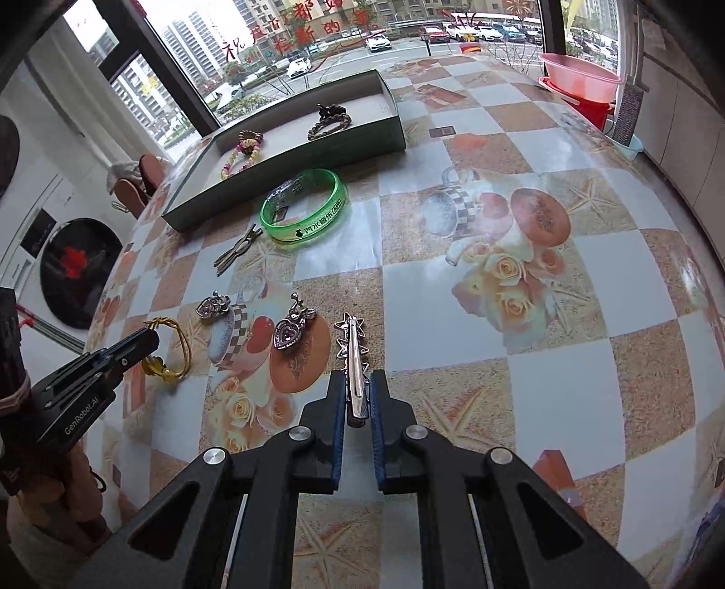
dist the silver star hair clip seen at x=351, y=342 to the spot at pixel x=296, y=133: 31 cm.
closer to camera (the spot at pixel x=347, y=506 vs the spot at pixel x=203, y=258): The spot at pixel x=347, y=506.
distance from camera to the silver star hair clip seen at x=351, y=342: 14 cm.
the spot at pixel x=296, y=133 farther than the spot at pixel x=474, y=132 by: 10 cm.
